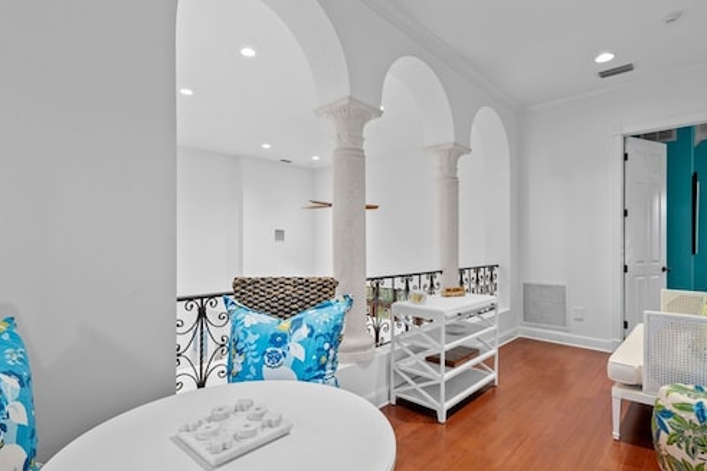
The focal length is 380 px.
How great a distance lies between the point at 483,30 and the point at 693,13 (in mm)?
1529

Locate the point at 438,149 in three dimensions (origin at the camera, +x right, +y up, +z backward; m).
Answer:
(0.83, 0.82, -3.70)

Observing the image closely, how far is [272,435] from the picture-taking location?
1.03 meters

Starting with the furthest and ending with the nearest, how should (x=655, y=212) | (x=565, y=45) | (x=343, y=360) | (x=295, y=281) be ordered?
(x=655, y=212) > (x=565, y=45) > (x=343, y=360) > (x=295, y=281)

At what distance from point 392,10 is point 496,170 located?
251 centimetres

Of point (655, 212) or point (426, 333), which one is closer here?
point (426, 333)

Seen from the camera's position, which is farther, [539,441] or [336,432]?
[539,441]

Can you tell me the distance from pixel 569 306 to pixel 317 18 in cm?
398

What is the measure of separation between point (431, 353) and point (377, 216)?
4.96 metres

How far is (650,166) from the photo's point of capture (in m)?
4.26

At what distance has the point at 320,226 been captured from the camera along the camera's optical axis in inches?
334

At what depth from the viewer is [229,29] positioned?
3.10 meters

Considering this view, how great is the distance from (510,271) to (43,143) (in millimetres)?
4387

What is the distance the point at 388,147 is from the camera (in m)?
6.78

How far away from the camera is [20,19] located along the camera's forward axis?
143cm

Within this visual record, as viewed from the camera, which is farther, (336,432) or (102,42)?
(102,42)

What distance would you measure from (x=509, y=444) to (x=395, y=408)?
817mm

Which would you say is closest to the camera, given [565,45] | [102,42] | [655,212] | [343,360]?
[102,42]

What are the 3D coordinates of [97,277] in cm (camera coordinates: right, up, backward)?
(-100, -17, -155)

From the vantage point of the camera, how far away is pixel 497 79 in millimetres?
4078

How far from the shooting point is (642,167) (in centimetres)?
418

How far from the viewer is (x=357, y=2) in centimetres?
267

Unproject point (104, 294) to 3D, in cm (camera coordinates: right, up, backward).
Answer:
(-99, -24, -157)
